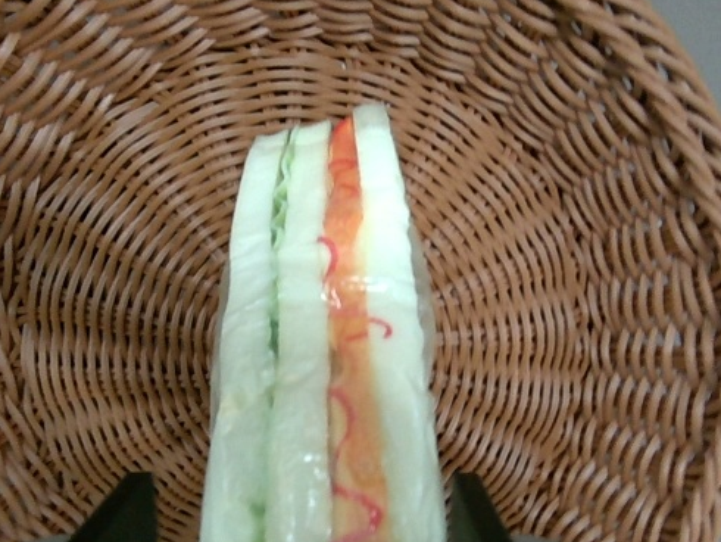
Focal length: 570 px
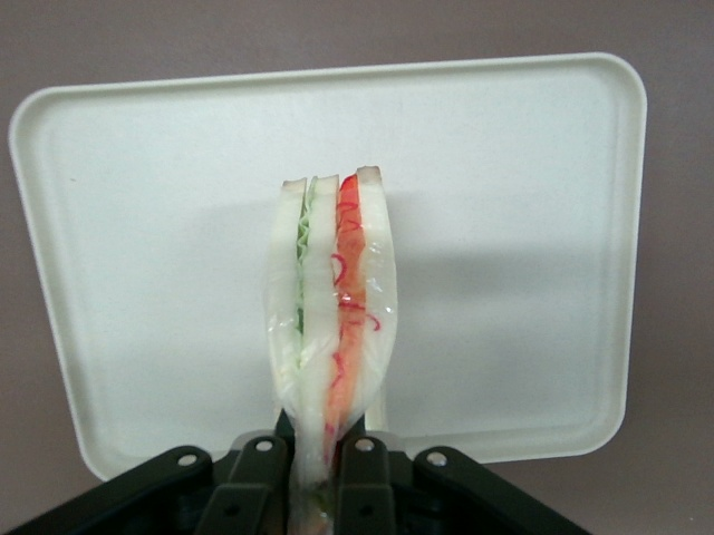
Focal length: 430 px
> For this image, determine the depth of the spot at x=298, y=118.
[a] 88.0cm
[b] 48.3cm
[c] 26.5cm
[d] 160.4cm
c
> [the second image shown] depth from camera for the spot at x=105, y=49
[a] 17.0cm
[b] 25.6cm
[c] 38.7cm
b
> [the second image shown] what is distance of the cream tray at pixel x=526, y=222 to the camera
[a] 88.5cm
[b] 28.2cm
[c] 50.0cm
b
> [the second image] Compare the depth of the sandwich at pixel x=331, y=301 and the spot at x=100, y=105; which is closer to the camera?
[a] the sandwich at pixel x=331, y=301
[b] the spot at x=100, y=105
a
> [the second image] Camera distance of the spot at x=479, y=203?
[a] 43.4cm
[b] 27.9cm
b
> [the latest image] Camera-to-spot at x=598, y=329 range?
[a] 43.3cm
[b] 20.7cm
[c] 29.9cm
c
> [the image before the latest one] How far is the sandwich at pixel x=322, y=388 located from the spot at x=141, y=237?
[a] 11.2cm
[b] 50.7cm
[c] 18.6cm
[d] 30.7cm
a
